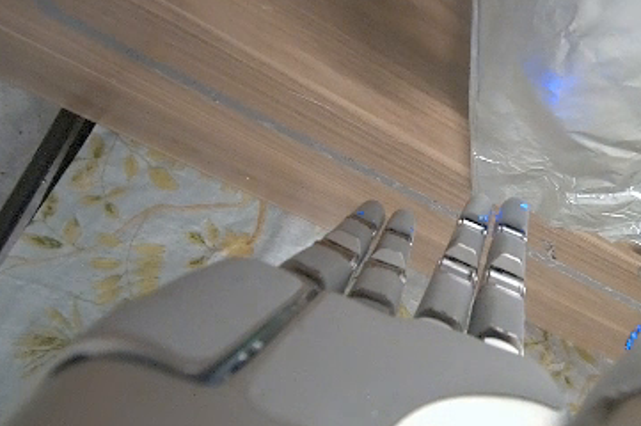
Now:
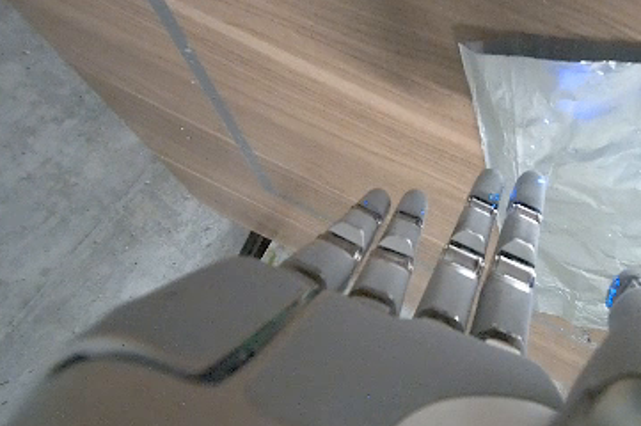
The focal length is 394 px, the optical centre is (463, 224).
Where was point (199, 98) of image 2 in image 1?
out of view
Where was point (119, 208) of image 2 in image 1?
out of view
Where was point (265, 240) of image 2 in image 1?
[87, 123]
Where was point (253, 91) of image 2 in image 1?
out of view
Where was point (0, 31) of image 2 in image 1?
out of view
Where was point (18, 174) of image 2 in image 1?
out of view
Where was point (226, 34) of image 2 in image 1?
out of view
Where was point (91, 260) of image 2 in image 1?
out of view
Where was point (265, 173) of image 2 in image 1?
out of view
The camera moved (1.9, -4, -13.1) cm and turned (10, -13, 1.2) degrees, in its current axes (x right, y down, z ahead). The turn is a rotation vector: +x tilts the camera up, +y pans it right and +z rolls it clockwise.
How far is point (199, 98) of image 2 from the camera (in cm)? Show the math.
Match in image 1: out of view, so can't triangulate
Estimated depth ≈ 37.0 cm
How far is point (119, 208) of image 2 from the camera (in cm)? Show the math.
Match in image 1: out of view, so can't triangulate
Estimated depth ≈ 56.6 cm
